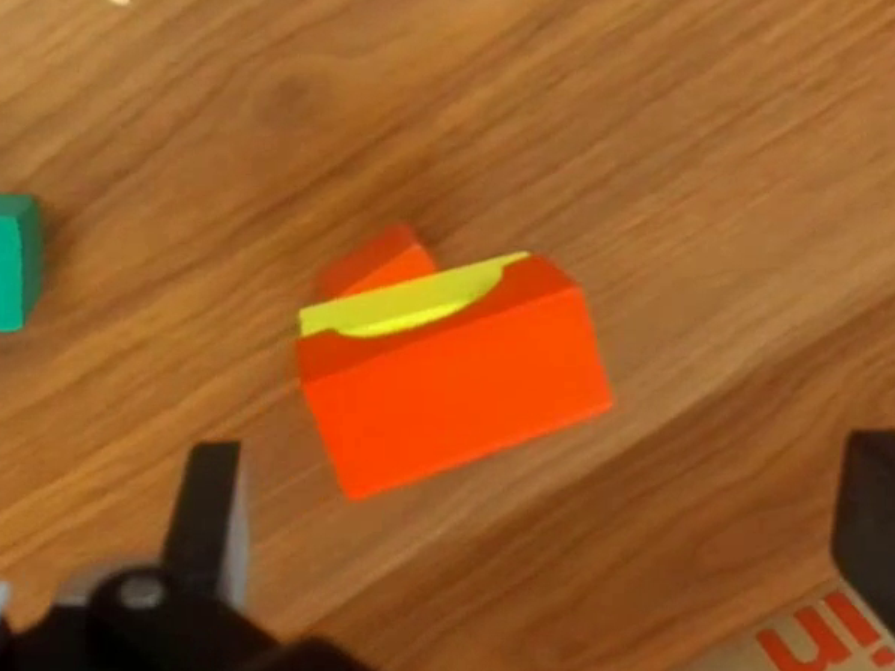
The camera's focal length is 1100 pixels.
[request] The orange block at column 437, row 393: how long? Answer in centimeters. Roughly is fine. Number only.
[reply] 6
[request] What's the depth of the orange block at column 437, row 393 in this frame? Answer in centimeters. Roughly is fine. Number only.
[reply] 22
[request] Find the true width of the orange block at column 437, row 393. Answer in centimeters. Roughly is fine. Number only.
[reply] 3
